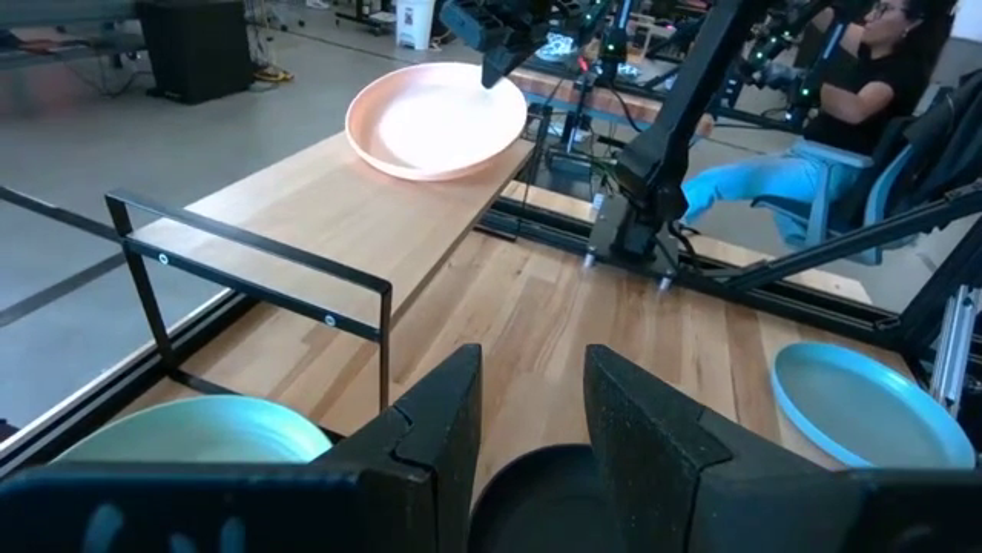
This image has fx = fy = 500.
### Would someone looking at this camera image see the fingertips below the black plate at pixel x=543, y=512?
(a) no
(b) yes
a

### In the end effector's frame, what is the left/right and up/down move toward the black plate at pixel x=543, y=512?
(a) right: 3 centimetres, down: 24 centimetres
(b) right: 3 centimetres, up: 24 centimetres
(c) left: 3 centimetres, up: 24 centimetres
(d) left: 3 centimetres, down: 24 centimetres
a

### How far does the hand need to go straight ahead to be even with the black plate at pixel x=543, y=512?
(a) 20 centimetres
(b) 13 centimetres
a

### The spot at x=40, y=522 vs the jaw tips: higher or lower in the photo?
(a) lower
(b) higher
a

